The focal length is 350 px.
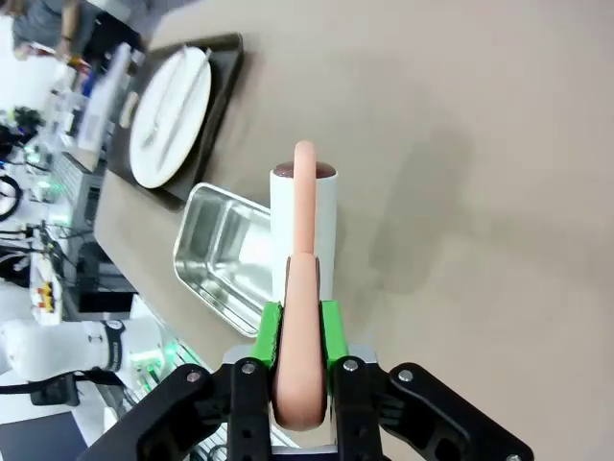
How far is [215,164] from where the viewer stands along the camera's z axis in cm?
48.1

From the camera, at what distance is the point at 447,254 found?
0.28 metres

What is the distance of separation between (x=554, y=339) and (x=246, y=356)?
241 millimetres

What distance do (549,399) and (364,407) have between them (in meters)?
0.23

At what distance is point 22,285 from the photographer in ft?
10.38

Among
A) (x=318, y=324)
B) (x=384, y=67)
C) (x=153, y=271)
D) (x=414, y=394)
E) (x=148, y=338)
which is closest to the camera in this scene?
(x=414, y=394)

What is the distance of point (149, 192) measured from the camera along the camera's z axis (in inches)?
22.13

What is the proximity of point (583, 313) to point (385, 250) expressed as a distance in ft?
0.61

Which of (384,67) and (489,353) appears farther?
(384,67)

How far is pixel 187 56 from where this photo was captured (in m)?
0.54

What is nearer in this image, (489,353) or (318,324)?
(318,324)

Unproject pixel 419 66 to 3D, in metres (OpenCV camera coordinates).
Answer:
(0.110, -0.169, 0.307)

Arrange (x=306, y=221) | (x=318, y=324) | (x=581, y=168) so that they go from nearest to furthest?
1. (x=318, y=324)
2. (x=306, y=221)
3. (x=581, y=168)

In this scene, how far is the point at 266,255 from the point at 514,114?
0.986 ft

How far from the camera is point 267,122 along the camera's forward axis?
0.42 metres

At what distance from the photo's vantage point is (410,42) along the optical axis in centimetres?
31.5

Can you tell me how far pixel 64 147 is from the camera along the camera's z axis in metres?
1.73

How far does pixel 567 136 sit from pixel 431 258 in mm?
161

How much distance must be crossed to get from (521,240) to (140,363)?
0.79m

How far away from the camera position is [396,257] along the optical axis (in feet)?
1.01

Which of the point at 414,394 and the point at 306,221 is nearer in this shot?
the point at 414,394

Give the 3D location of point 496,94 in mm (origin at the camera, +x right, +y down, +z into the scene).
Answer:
(167, -126, 262)

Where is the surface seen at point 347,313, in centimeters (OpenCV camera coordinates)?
(3.8, 7.5, 33.3)
